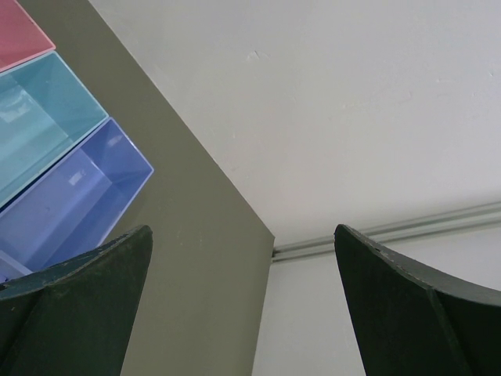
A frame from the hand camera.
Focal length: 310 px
How far off is the pink bin at (23,41) from the hand's fingertips? Use centimetres.
29.2 centimetres.

If the end effector travels 20 centimetres straight along where it's pointed, does it stop short of the translucent light blue bin at (66,213)? Return a boolean.
False

Is the translucent light blue bin at (66,213) located on the left relative to the gripper in this image? Return a boolean.
True

